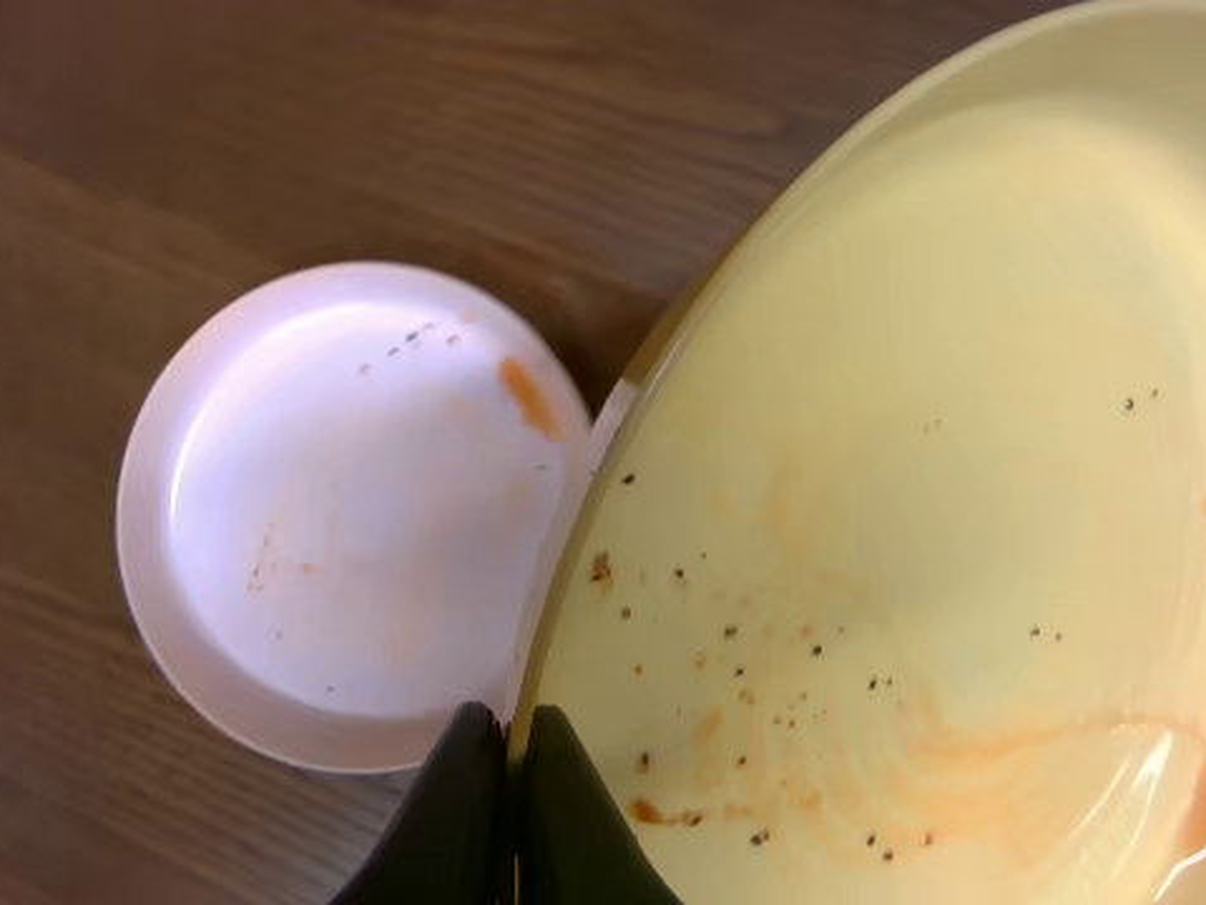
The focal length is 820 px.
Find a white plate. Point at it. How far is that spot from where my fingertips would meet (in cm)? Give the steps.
Where the fingertips would meet: at (499, 744), depth ≈ 9.5 cm
White plate: at (350, 468), depth ≈ 31.6 cm
Ahead = object depth - fingertip depth = 31.6 - 9.5 = 22.1 cm
Right of the fingertips ≈ -6.0 cm
Down from the fingertips ≈ -2.8 cm
Total distance = sqrt(ahead^2 + right^2 + down^2) = sqrt(22.1^2 + (-6.0)^2 + (-2.8)^2) = 23.1 cm
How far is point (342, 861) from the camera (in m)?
0.317
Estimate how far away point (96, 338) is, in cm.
34.4
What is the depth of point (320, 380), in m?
0.319
